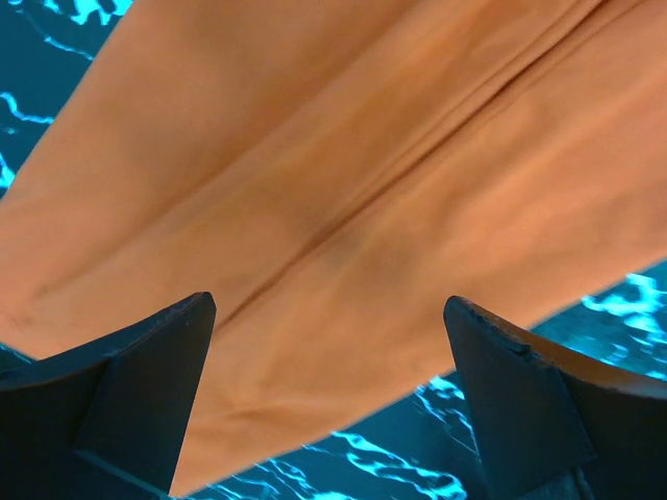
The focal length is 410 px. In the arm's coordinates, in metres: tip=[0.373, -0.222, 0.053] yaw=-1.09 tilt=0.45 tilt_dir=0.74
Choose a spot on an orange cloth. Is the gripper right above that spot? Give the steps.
Orange cloth: at (335, 166)
Where the gripper would land: (341, 261)
Offset right in the picture ≈ -0.003 m
Offset up in the picture ≈ 0.043 m
Picture right, in the arm's axes = (cos(yaw), sin(yaw)) = (cos(-1.09), sin(-1.09)) = (0.462, -0.887)
Picture up, in the arm's axes = (-sin(yaw), cos(yaw)) = (0.887, 0.462)
Move = offset right × picture right + offset up × picture up = -0.003 × (0.462, -0.887) + 0.043 × (0.887, 0.462) = (0.037, 0.023) m
Target = tip + move = (0.373, -0.222) + (0.037, 0.023) = (0.410, -0.199) m
Distance to move = √(0.037² + 0.023²) = 0.044 m
Lined up (within 0.02 m)? 0.044 ≥ 0.02, so no
